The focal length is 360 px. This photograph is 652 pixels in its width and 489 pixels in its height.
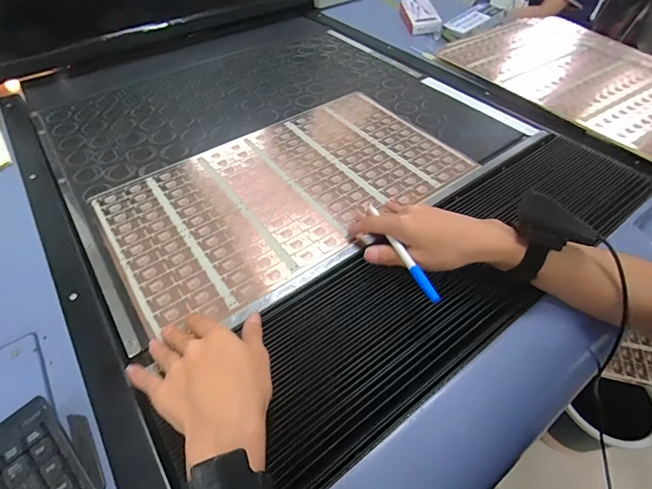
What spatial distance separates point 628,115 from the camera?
2.041ft

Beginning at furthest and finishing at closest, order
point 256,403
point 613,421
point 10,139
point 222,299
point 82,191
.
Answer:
1. point 613,421
2. point 10,139
3. point 82,191
4. point 222,299
5. point 256,403

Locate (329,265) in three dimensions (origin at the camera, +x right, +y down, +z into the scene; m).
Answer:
(0.004, 0.026, 0.444)

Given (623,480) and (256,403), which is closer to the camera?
(256,403)

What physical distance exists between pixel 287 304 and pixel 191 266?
13.4 cm

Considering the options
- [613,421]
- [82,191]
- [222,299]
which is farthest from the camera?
[613,421]

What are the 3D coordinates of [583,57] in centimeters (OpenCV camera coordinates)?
(53.5, -38.8, 75.7)

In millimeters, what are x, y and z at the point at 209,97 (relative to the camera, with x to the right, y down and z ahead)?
(-227, -287, 710)

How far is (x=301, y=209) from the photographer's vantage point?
511 mm

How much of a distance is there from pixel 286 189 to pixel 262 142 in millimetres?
123

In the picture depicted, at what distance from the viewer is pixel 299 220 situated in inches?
19.59

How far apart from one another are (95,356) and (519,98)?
0.79 metres

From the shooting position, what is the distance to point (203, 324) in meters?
0.36

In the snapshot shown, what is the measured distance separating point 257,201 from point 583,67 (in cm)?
75.1

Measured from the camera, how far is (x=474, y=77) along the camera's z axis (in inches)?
29.00

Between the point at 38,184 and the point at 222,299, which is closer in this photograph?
the point at 222,299

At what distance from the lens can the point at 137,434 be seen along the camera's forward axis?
1.087ft

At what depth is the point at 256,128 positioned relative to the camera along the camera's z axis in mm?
645

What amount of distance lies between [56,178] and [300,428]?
1.734 feet

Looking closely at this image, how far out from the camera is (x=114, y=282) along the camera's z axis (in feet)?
1.43

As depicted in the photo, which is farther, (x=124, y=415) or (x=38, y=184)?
(x=38, y=184)

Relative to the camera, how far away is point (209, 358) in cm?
30.2

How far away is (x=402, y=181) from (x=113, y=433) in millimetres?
460
